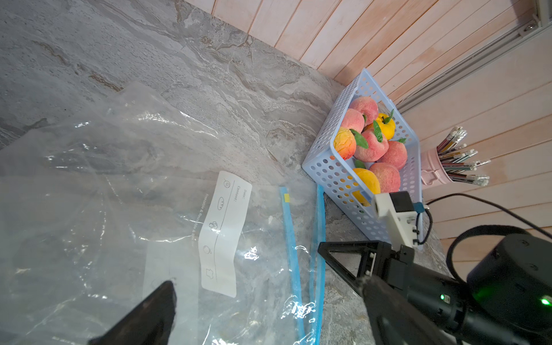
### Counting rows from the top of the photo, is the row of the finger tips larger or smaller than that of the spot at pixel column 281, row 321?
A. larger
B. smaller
B.

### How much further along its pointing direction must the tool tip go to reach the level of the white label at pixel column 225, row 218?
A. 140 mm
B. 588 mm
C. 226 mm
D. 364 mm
A.

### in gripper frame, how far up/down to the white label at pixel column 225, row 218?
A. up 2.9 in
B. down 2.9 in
B.

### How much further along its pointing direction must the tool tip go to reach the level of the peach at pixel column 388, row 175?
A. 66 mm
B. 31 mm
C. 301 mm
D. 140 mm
C.

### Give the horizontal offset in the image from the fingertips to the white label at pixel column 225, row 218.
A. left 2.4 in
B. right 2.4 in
A.

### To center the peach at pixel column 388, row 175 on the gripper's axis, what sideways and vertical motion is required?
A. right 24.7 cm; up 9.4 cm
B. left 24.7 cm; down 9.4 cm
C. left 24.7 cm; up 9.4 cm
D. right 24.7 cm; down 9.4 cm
D.

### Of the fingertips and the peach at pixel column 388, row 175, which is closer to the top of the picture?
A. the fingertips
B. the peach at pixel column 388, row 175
B.

